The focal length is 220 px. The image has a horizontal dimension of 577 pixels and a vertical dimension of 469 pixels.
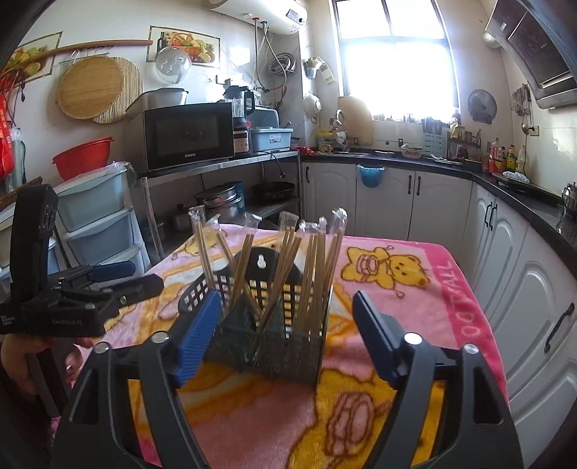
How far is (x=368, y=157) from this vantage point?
53.66 inches

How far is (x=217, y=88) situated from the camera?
4.084 ft

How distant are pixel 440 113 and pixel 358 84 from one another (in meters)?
0.818

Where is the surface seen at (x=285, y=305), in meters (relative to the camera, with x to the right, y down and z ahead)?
(-0.001, 0.089, 0.281)

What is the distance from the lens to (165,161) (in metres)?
0.749

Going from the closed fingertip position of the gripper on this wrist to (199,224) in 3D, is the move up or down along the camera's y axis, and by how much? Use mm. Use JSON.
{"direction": "up", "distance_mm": 53}

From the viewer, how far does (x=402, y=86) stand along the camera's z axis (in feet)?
4.762

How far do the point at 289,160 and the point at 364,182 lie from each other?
600mm

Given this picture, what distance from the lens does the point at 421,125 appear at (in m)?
1.446

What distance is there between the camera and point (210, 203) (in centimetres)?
104.9

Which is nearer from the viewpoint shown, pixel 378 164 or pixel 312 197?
pixel 378 164

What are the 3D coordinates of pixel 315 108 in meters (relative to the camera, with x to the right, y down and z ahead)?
(0.261, -1.143, 1.713)

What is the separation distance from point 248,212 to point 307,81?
1342mm

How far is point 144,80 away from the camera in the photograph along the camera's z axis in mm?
797

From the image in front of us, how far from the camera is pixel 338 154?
1.504 m

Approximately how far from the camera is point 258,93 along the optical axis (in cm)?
153.8

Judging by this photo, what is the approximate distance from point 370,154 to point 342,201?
45.1 cm

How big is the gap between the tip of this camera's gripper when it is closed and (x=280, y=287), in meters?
0.130

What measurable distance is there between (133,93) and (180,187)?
0.658 meters

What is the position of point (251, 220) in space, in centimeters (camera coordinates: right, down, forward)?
(-4.0, -2.0, 25.2)

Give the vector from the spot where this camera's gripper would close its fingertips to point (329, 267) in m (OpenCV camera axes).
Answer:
(0.046, -0.005, 0.104)

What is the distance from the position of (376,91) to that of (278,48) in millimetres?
987

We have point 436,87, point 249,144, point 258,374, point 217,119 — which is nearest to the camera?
point 258,374

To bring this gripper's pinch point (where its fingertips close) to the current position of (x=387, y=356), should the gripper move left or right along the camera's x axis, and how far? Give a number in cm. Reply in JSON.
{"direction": "right", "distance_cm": 3.8}

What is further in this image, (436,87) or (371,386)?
(436,87)

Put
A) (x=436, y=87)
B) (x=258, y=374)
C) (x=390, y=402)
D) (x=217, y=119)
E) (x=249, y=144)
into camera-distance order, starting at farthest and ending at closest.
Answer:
(x=436, y=87)
(x=249, y=144)
(x=217, y=119)
(x=258, y=374)
(x=390, y=402)

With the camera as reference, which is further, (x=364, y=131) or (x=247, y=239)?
(x=364, y=131)
